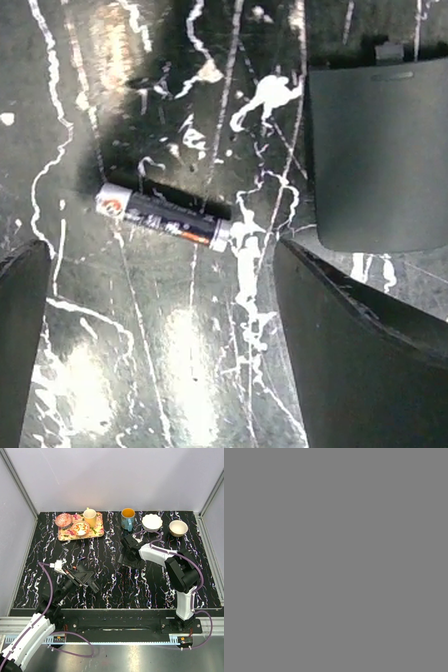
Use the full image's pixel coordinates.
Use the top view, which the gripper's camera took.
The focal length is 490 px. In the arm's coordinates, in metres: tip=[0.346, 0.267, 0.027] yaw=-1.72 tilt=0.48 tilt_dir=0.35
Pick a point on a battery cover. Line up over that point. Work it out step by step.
Battery cover: pixel (388, 147)
Where the gripper would land: (168, 242)
Offset right in the image ≈ 0.060 m
Offset up in the image ≈ 0.034 m
Image right, in the arm's axes = (cos(yaw), sin(yaw)) = (cos(-1.72), sin(-1.72)) = (-0.149, -0.989)
Image up, in the arm's axes = (-sin(yaw), cos(yaw)) = (0.989, -0.149)
Move = offset right × image right + offset up × image up = 0.060 × (-0.149, -0.989) + 0.034 × (0.989, -0.149) = (0.025, -0.064) m
New position = tip + move = (0.346, 0.267) + (0.025, -0.064) = (0.371, 0.203) m
Length of the move = √(0.025² + (-0.064)²) = 0.069 m
Already lined up (within 0.02 m)? 0.069 ≥ 0.02, so no
